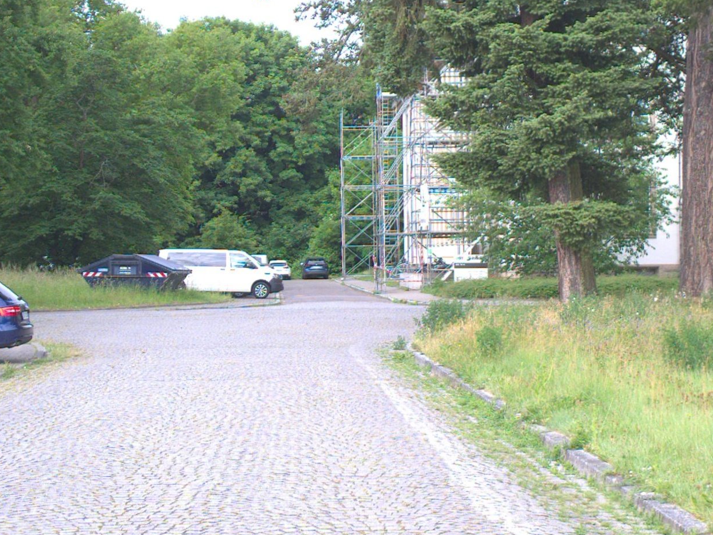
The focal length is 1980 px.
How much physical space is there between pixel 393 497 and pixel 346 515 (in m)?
1.03

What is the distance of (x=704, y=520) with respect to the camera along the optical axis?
11.2 m

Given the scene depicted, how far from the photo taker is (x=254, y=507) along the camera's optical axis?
1228 cm

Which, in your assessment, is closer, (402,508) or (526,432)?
(402,508)

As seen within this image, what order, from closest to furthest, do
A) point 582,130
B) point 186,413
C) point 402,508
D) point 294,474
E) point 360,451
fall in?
point 402,508 → point 294,474 → point 360,451 → point 186,413 → point 582,130

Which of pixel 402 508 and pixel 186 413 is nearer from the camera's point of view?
pixel 402 508

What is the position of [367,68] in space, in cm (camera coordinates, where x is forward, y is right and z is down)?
(4130, 22, -411)

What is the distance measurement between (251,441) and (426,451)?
1.56m

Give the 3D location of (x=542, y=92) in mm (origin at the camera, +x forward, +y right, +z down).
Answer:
(37465, 3505, -3281)

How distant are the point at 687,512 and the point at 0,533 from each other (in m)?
3.98

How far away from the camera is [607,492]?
1358 centimetres

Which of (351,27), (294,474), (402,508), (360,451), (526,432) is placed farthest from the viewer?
(351,27)

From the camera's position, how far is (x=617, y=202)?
42219 mm

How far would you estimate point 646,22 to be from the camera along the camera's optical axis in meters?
37.3

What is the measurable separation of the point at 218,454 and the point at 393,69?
91.7 feet

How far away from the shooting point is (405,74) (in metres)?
39.7

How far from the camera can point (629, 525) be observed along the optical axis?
11.9 meters

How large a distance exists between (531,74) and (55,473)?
23.8 m

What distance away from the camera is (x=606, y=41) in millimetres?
37352

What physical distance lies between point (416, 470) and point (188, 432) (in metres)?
3.47

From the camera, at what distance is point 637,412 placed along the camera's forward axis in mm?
16368

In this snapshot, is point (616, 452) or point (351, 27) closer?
point (616, 452)

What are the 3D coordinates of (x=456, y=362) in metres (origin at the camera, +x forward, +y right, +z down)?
(28.26, 1.42, 1.34)
